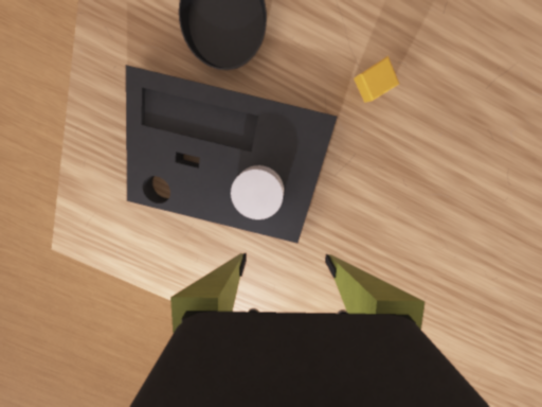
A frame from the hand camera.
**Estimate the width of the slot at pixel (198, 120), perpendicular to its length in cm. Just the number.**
3.6

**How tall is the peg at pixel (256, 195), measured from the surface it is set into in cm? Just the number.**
2.1

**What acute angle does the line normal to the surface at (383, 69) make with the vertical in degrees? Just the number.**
0

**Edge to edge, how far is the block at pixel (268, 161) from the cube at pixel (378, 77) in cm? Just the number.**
3.1

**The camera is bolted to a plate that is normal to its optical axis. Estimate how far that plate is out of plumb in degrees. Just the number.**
69

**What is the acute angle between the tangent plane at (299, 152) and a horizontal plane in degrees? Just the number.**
0

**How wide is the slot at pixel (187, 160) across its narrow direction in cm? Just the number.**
1.2

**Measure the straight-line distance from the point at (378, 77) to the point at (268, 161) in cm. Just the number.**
12.5

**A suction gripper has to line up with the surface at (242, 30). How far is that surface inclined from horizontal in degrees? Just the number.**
0

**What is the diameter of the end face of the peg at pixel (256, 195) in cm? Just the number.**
5.3

